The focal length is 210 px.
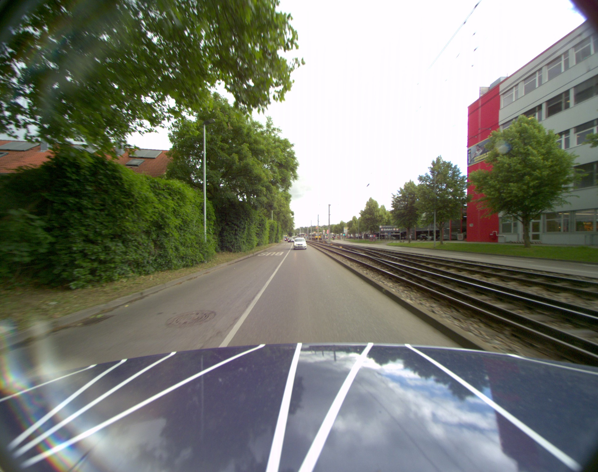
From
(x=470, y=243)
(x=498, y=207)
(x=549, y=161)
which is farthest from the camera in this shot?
(x=470, y=243)

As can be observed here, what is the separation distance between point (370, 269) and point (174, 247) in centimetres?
855

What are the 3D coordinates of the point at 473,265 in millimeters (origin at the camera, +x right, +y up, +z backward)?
(8940, -1376, -10806)

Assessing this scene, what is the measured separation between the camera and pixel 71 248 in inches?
228

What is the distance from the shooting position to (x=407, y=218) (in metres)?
38.8

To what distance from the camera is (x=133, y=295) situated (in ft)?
19.3

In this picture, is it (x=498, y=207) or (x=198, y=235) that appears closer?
(x=198, y=235)

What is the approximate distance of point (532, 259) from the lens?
1662cm

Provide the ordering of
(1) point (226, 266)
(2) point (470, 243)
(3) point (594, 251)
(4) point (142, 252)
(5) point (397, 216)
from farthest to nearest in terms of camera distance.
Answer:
(5) point (397, 216) > (2) point (470, 243) > (3) point (594, 251) > (1) point (226, 266) > (4) point (142, 252)

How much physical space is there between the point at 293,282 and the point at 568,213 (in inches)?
1279

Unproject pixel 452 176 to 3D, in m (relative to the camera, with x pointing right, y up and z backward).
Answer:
(21.93, 8.84, -30.15)

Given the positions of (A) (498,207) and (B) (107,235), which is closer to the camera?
(B) (107,235)

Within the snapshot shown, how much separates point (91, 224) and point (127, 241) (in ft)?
3.39

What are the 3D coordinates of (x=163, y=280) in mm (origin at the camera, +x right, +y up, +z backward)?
(-5043, -1550, -7749)

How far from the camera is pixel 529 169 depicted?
58.2 ft

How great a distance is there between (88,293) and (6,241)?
198cm

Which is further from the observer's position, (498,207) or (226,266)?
(498,207)

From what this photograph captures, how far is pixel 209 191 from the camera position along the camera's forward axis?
16528 millimetres

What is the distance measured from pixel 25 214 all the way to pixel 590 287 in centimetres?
1552

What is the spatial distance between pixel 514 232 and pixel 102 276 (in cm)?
4042

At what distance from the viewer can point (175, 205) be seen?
9011 mm

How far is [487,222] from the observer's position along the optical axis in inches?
1230

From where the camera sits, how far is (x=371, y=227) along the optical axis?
2320 inches
